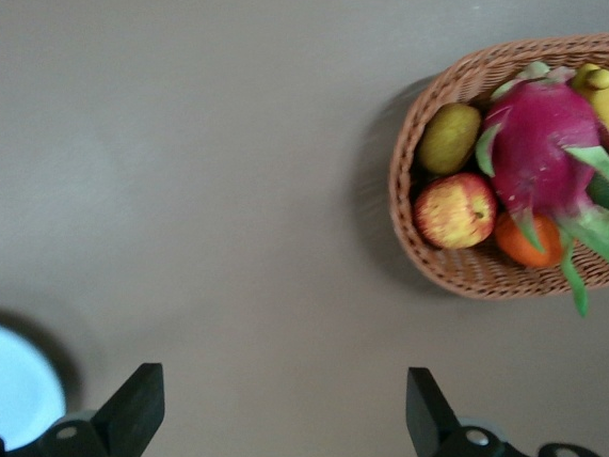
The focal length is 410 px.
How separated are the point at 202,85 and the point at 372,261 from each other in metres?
0.254

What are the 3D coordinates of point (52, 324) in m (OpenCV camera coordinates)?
(-0.268, 0.102, 0.441)

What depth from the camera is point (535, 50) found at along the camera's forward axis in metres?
0.365

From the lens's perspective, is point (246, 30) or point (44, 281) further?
point (44, 281)

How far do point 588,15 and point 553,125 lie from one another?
0.599ft

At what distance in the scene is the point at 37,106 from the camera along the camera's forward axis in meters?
0.396

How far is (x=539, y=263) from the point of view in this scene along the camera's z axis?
1.316 ft

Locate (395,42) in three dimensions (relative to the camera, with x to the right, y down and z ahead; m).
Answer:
(0.091, -0.186, 0.413)

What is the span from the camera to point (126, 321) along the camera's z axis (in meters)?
0.448

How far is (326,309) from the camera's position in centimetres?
46.7

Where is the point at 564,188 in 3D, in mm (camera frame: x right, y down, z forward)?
(225, -34, 351)

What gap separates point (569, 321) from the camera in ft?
1.640

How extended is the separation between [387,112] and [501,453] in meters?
0.374

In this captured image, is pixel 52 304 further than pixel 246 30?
Yes

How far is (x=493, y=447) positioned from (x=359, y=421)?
0.442 meters

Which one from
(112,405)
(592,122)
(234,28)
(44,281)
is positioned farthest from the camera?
(44,281)

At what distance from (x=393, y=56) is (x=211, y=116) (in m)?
0.192

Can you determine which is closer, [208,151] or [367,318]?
[208,151]

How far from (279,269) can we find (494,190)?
23.2 cm

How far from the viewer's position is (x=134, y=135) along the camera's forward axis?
0.410 m

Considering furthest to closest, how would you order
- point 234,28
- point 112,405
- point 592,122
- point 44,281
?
point 44,281 > point 234,28 > point 592,122 > point 112,405

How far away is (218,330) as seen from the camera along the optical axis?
46.0 cm

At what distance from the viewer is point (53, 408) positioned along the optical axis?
1.431 feet
